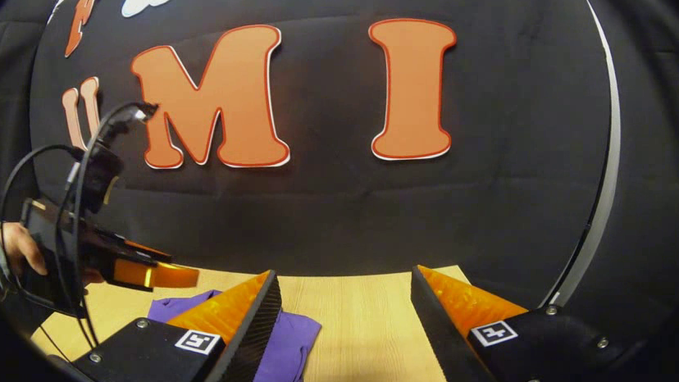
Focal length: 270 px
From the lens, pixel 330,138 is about 47.9 cm away.
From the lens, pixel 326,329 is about 48.8 cm away.
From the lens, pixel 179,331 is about 7.2 cm away.
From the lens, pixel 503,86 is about 43.2 cm away.
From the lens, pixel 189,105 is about 42.6 cm away.
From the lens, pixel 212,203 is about 54.9 cm away.
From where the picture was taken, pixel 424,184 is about 53.7 cm away.
